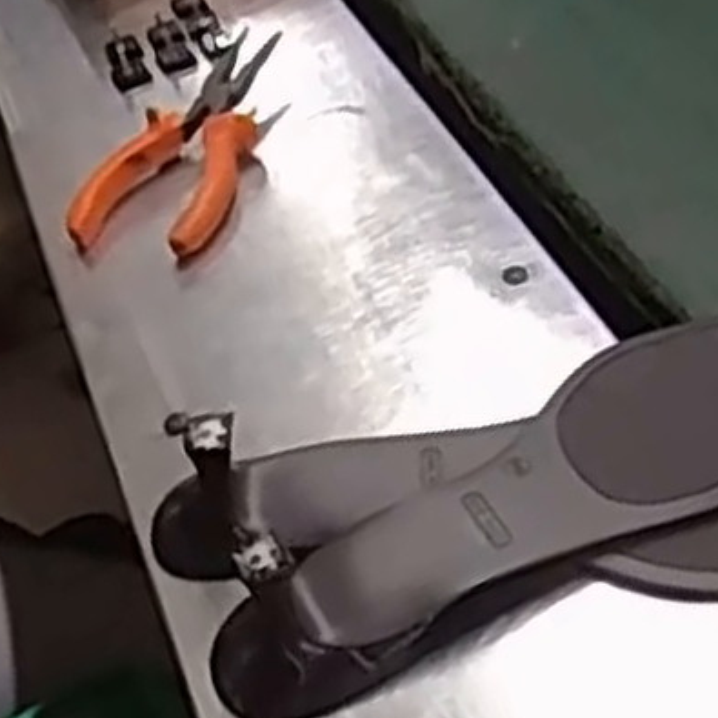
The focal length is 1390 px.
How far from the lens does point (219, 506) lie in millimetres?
489

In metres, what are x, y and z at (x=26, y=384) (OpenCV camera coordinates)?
(-0.432, 0.033, 1.826)

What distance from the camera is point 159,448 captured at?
539mm

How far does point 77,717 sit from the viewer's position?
0.736 metres

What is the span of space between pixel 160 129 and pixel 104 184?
41mm

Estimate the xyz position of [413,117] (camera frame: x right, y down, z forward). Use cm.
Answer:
(2.6, -11.6, 66.9)

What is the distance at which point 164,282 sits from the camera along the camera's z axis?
621 mm

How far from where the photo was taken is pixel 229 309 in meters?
0.597

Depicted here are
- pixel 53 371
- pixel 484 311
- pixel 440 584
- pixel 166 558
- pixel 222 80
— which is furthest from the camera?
pixel 53 371

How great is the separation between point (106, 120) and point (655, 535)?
0.451 m

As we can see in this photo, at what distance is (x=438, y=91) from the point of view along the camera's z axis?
74.9 centimetres

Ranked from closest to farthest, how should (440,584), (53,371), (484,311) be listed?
1. (440,584)
2. (484,311)
3. (53,371)

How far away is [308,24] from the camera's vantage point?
30.01 inches

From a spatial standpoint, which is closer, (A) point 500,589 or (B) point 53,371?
(A) point 500,589

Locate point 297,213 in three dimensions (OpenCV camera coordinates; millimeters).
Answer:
(-28, -67, 641)

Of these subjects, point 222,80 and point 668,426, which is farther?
point 222,80

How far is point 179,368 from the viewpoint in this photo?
1.875 ft

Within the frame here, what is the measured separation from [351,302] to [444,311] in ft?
0.137

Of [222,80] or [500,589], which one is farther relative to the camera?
[222,80]

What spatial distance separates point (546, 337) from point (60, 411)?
1.311 metres

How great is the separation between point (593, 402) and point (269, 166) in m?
0.243

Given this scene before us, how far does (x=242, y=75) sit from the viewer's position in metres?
0.701

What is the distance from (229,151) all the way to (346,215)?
71 mm
